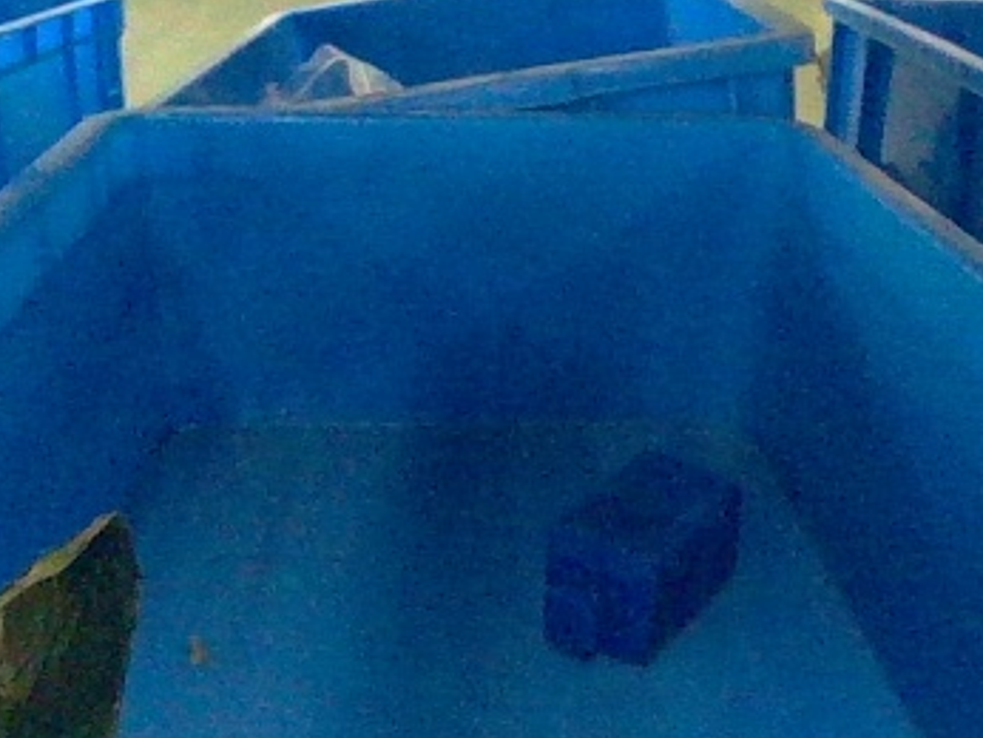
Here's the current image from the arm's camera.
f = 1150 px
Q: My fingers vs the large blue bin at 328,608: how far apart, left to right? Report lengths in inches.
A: The sideways correction needed to align the end effector with the large blue bin at 328,608 is 3.0 inches left.
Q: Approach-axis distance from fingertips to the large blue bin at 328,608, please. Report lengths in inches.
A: Depth-wise, along the approach, the large blue bin at 328,608 lies in front of the fingers by 10.0 inches.
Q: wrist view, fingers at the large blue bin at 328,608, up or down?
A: In this camera frame, the fingers aim at the large blue bin at 328,608 once they move down.
